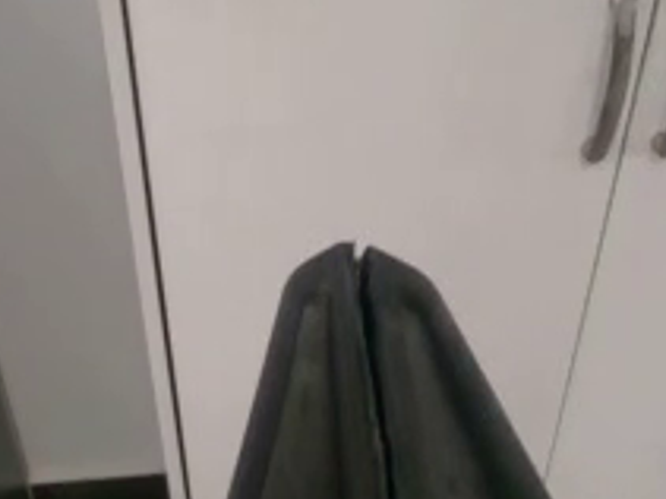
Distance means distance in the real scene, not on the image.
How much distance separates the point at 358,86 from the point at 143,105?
111 mm

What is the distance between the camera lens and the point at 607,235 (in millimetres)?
622

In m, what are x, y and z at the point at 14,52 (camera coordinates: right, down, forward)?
(-0.253, -0.156, 0.815)

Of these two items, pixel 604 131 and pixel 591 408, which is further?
pixel 591 408

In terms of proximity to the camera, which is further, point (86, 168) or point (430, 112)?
point (86, 168)

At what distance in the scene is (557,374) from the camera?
691mm

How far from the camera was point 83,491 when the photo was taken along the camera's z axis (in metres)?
1.11

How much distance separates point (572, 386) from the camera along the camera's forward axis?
700mm

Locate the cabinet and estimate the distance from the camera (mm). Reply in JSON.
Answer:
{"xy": [374, 93], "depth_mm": 543}

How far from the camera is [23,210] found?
902 mm

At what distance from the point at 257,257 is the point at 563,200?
0.18 metres

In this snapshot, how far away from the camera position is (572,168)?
1.935ft

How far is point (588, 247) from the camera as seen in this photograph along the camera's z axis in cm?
62.7

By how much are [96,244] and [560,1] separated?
1.760 ft

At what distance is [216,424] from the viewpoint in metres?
0.68

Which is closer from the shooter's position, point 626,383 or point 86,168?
point 626,383

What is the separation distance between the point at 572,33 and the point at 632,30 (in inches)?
1.16

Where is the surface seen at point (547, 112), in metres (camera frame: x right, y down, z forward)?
(0.115, -0.073, 0.564)
